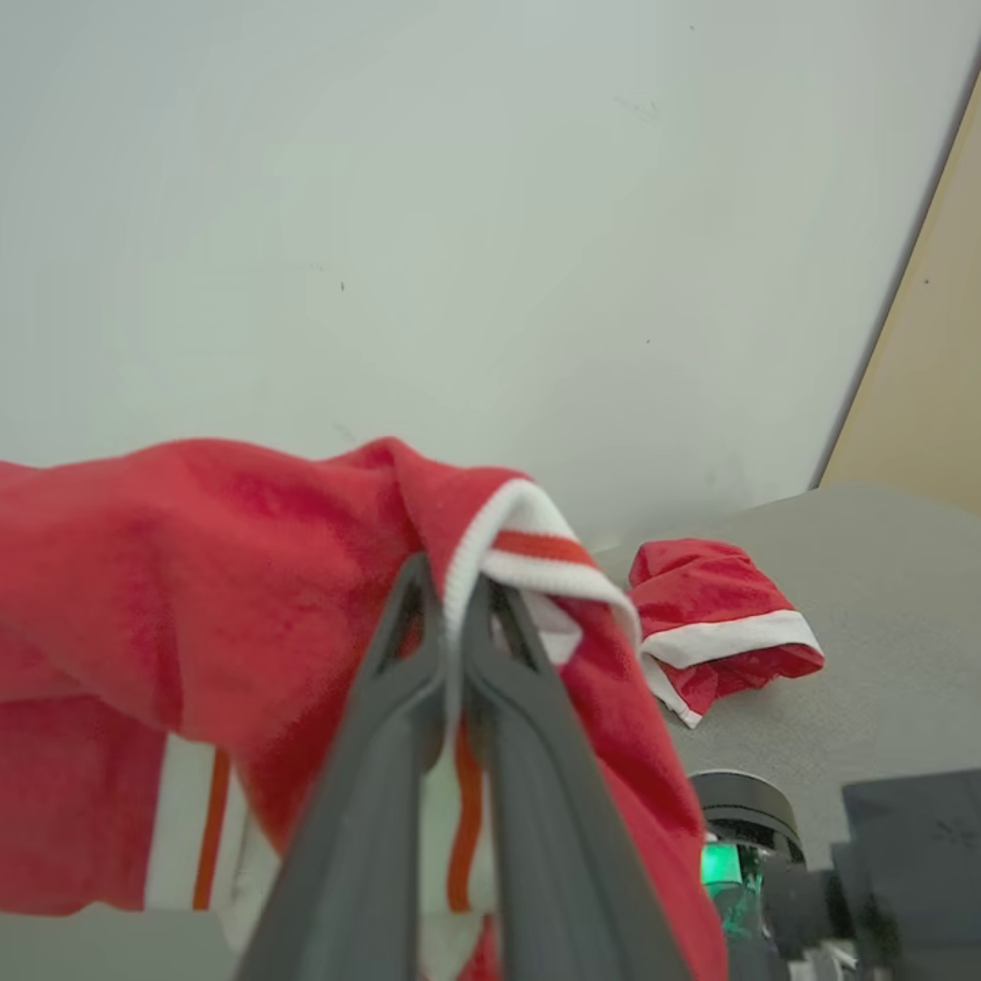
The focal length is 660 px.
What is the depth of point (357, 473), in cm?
11.8
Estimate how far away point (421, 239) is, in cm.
73.2
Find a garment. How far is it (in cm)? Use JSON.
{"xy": [730, 638], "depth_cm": 51.8}
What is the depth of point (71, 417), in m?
0.589
